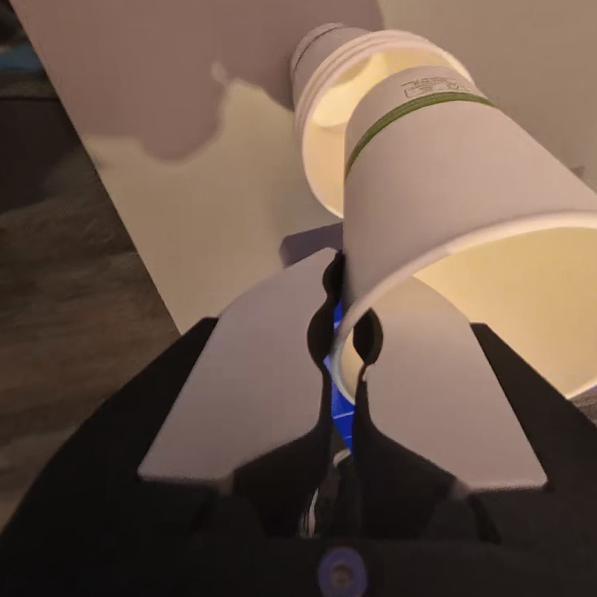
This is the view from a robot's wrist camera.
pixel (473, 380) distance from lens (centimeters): 8
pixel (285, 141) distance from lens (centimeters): 32
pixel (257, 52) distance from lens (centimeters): 28
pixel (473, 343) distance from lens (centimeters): 9
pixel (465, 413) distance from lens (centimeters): 7
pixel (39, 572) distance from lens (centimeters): 6
